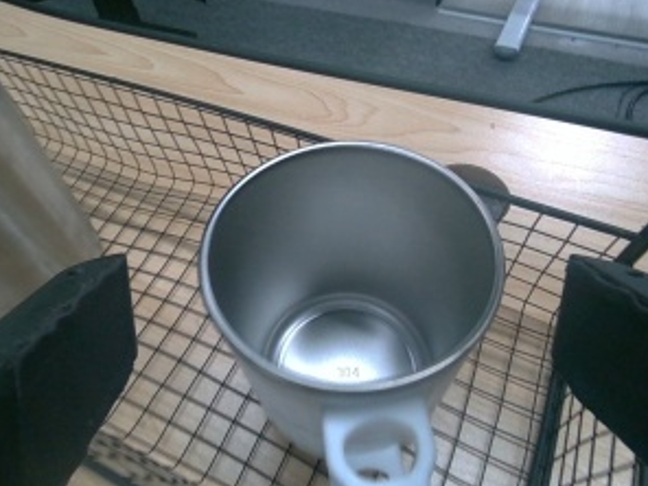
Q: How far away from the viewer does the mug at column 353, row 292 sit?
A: ~21.2 centimeters
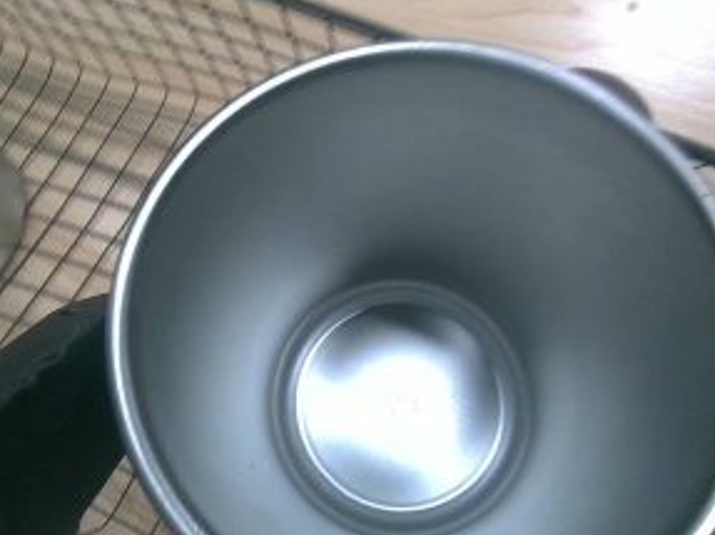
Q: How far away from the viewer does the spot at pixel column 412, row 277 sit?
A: ~11.0 centimeters
